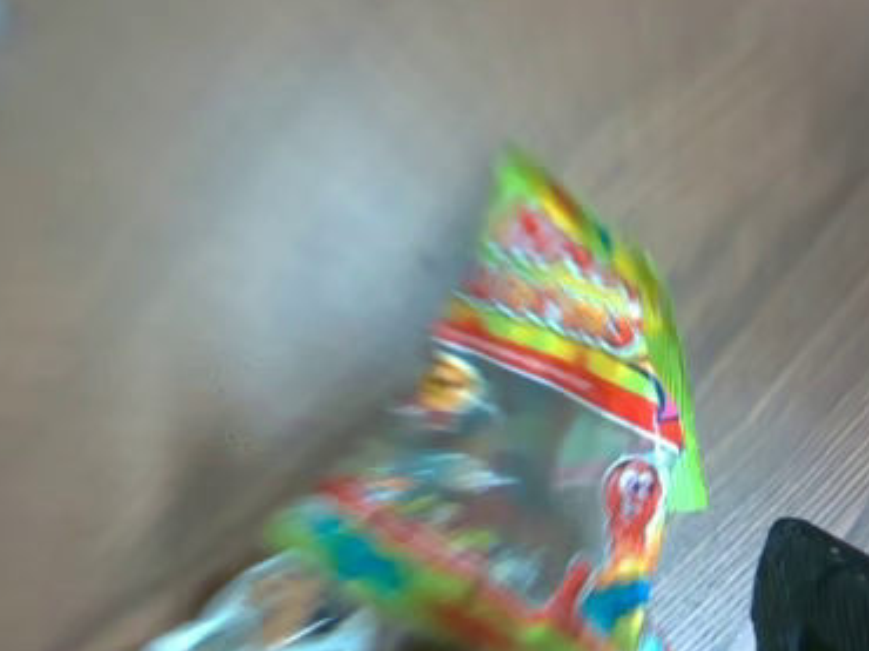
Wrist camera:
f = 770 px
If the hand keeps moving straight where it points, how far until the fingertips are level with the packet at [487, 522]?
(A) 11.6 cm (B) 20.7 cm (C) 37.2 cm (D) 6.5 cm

A

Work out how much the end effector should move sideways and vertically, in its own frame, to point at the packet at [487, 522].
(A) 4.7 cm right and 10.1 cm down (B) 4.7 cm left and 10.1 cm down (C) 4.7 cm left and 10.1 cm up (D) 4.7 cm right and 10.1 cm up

A

